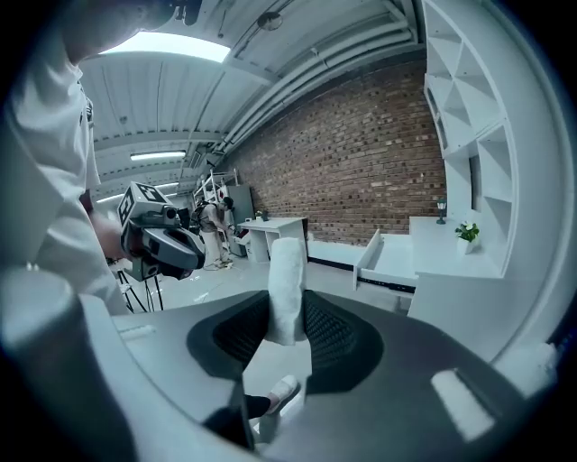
Q: distance between the desk drawer near <393, 256> and the surface at <293, 149>? Tell me briefly.

1.92 meters or so.

Compute the depth of the surface at <258, 170> in camera coordinates. Tell me briefly.

2.63 meters, roughly.

how far away is the desk drawer near <393, 256> from the camera in this shot
Tell me briefly.

The camera is 0.73 meters from the desk drawer near <393, 256>.

What distance is the surface at <293, 149> from the camera at? Tell me briefly.

Looks like 1.93 meters.

How do the surface at <197, 214> and the surface at <314, 192> compare, which is closer to the camera? Tell me briefly.

That would be the surface at <314, 192>.

